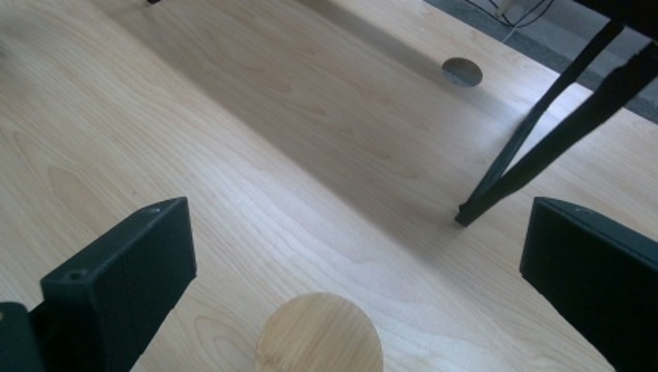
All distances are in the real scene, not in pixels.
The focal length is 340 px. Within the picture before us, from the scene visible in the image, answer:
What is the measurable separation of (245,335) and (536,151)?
0.243 m

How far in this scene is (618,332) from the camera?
0.067 meters

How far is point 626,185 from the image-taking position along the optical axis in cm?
33.5

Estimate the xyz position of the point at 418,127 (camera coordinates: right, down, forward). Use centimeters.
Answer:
(9.5, -6.2, 35.3)

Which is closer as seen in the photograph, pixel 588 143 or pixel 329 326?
pixel 329 326

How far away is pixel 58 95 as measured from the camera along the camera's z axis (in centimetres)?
34.8

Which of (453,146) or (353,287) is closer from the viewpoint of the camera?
(353,287)

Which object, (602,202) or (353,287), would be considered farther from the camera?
(602,202)

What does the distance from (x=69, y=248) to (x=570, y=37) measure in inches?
76.22

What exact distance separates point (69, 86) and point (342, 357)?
0.389 meters

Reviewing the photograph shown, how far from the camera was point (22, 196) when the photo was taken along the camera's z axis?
29.2 centimetres

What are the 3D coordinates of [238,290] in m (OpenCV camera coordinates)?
(-0.072, 0.084, 0.272)

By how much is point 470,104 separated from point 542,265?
325mm

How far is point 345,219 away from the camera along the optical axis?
30.2cm

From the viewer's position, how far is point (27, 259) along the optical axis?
0.880 ft

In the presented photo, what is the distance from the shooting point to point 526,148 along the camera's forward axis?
0.344m

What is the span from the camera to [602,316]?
7.0cm
